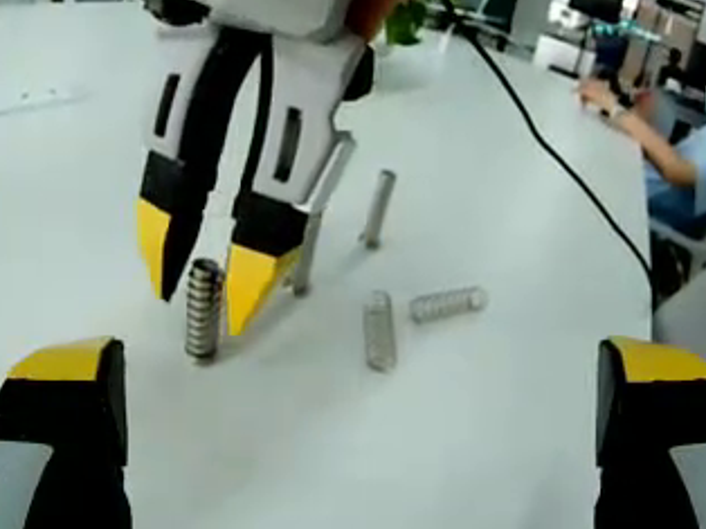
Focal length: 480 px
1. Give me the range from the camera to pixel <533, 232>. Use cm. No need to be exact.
43 cm
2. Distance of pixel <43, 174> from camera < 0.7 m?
yes
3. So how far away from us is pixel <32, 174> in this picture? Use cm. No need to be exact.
30 cm
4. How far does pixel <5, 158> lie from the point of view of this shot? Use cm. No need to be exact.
31 cm
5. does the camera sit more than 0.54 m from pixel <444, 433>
no
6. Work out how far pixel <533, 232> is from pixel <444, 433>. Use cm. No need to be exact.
27 cm
